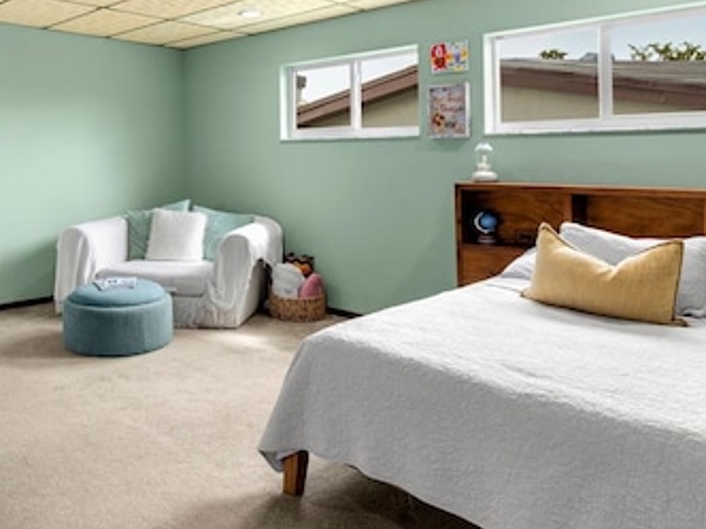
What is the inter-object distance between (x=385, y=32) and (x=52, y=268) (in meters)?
3.36

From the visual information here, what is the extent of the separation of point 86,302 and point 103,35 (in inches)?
107

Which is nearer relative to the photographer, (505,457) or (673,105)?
(505,457)

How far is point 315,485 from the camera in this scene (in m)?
2.60

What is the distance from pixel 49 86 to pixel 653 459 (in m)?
5.18

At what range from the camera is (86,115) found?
18.2 ft

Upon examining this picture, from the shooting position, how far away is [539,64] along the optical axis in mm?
4459

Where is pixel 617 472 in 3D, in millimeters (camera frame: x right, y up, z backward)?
(610, -495, -1740)

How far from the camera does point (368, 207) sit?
5064 millimetres

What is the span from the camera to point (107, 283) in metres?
4.32

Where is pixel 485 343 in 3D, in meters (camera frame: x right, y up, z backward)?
(0.43, -0.27, -2.39)

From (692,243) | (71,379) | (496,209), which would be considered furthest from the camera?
(496,209)

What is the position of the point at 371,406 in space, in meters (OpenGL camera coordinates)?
(0.04, -0.46, -2.21)

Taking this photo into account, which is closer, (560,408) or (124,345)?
(560,408)

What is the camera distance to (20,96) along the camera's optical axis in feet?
16.5

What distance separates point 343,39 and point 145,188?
235cm

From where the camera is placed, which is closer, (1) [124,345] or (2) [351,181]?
(1) [124,345]

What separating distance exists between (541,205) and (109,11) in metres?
3.25

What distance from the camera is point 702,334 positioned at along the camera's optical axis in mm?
2591

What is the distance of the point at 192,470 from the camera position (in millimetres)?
2632

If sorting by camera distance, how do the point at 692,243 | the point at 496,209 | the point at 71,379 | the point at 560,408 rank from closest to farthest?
the point at 560,408 < the point at 692,243 < the point at 71,379 < the point at 496,209

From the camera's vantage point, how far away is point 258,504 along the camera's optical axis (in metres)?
2.41

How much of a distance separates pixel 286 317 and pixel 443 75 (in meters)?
2.08
